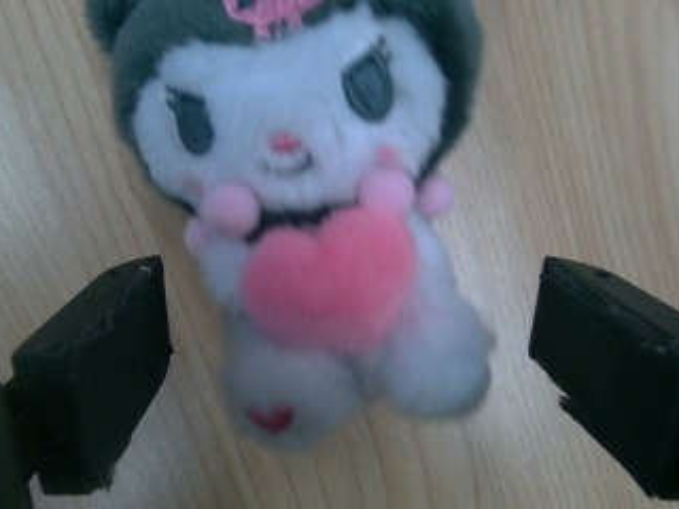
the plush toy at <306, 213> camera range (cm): 8.4
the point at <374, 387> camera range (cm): 8.6
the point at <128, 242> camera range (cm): 12.1
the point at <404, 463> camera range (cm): 13.4
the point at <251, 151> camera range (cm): 8.3
